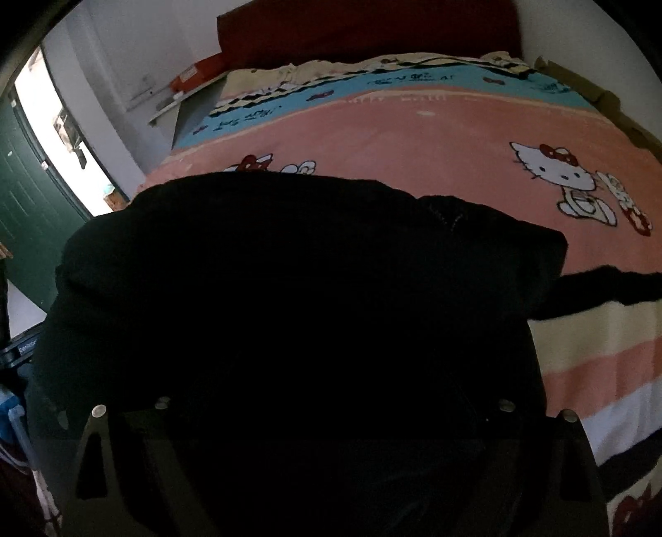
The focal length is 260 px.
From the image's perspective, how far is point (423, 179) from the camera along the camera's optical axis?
11.04 inches

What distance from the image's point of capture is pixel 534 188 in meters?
0.236

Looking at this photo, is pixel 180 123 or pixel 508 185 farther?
pixel 180 123

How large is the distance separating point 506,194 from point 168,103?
1.482m

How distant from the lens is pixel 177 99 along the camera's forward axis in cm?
75.1

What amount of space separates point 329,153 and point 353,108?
219mm

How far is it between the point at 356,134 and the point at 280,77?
0.855 meters

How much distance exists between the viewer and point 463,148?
1.005ft

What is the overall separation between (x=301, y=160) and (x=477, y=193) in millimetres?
265

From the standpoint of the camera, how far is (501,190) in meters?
0.245

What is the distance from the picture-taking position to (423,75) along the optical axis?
0.561 metres

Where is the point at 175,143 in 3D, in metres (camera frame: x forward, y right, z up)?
(0.966, -0.826, 0.706)

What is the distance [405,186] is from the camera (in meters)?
0.279

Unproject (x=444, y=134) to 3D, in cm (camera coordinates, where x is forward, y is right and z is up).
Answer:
(33.6, 17.3, 23.7)

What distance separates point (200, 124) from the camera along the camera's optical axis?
0.814m

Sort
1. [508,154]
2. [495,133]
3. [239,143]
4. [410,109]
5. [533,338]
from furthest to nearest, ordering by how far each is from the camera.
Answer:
[239,143] > [410,109] > [495,133] > [508,154] > [533,338]

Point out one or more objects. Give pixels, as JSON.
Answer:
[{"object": "green door", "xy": [29, 198]}]

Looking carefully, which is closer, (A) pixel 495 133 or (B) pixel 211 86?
(A) pixel 495 133
